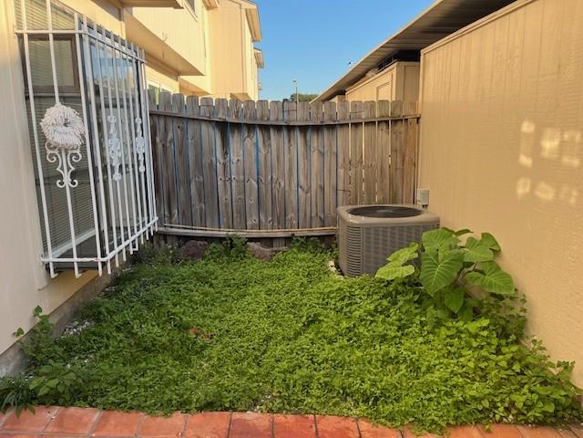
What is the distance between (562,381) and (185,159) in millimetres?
4070

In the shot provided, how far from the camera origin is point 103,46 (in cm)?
324

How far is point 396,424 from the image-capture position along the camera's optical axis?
2.32m

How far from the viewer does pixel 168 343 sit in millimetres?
3100

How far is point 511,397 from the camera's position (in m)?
2.44

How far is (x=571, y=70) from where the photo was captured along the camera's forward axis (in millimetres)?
2461

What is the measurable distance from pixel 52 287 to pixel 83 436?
1.30m

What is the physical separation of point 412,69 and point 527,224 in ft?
11.5

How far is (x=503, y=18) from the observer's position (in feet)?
10.5

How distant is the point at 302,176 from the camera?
5191 mm

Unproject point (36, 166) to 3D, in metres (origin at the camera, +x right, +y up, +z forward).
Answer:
(-1.72, 0.35, 2.96)

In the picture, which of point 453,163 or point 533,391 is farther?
point 453,163

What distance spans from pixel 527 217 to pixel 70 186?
3.09 m

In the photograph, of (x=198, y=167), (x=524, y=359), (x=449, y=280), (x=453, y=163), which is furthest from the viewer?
(x=198, y=167)

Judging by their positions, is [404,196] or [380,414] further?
[404,196]

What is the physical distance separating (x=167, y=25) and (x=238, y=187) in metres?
4.27

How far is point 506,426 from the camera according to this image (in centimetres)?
234

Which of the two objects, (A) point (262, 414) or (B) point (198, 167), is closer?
(A) point (262, 414)

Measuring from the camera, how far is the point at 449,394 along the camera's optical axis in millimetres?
2484

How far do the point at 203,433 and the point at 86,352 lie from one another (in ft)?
4.08

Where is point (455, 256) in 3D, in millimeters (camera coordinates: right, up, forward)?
(1230, -283, 3279)

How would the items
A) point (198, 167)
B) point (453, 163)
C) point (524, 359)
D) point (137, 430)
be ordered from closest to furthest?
1. point (137, 430)
2. point (524, 359)
3. point (453, 163)
4. point (198, 167)

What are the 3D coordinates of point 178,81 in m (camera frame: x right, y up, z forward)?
(-2.87, 3.47, 11.10)
